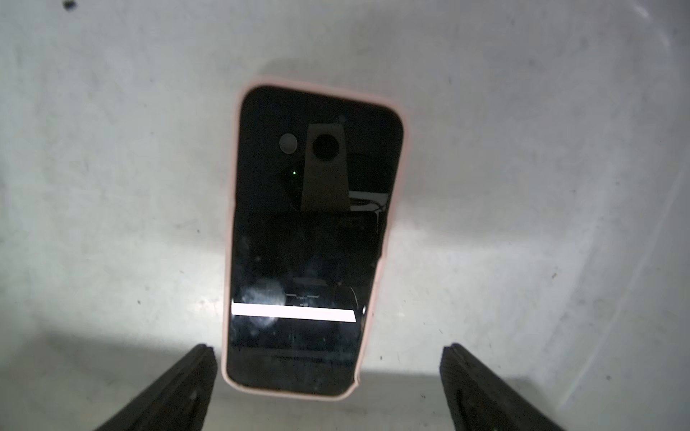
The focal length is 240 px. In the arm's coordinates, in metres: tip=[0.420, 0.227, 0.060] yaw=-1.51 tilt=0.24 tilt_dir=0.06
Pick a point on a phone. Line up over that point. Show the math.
Phone: at (310, 239)
Spot straight below the gripper: (338, 306)
Gap right in the image ≈ -0.014 m
Gap up in the image ≈ 0.035 m
Image right, in the arm's axes = (cos(yaw), sin(yaw)) = (cos(-1.51), sin(-1.51)) = (0.061, -0.998)
Image up, in the arm's axes = (-sin(yaw), cos(yaw)) = (0.998, 0.061)
Move = gap right · image right + gap up · image up = -0.014 · (0.061, -0.998) + 0.035 · (0.998, 0.061) = (0.034, 0.016) m
Target = tip + move = (0.420, 0.227) + (0.034, 0.016) = (0.454, 0.243) m
Distance to move = √(0.034² + 0.016²) = 0.038 m
Lined up already (within 0.02 m)? 0.038 ≥ 0.02, so no
